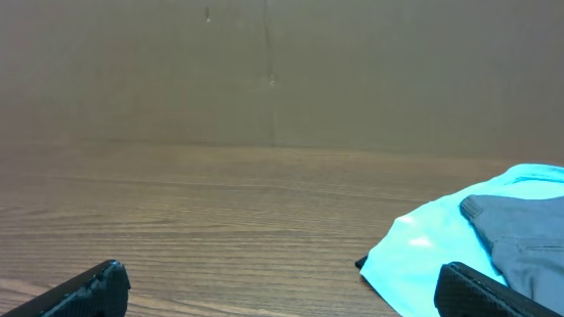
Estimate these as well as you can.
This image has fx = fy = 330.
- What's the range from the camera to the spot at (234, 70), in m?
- Its depth is about 0.589 m.
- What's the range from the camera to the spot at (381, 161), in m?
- Its depth is about 0.585 m.
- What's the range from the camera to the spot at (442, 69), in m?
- Its depth is about 0.541 m.
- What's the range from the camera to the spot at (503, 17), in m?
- Its depth is about 0.496 m.
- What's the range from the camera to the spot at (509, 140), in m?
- Its depth is about 0.579 m.
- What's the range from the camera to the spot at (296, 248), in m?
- Its depth is about 0.383 m.
